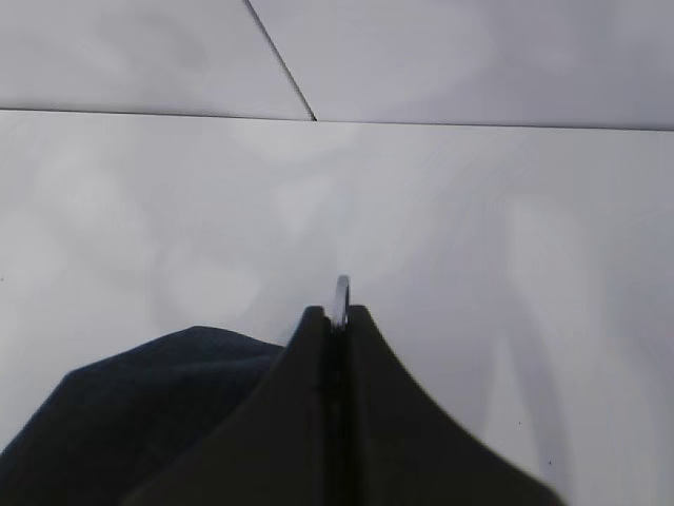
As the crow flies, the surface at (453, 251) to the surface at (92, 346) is 26.4cm.
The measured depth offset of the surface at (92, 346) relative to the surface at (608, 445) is 12.8cm.
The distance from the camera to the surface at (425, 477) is 6.1cm.
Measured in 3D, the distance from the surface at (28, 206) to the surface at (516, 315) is 40.7cm.
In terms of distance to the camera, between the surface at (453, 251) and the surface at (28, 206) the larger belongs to the surface at (28, 206).
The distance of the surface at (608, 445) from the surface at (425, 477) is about 23.2cm.
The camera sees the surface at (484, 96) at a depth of 31.1cm.
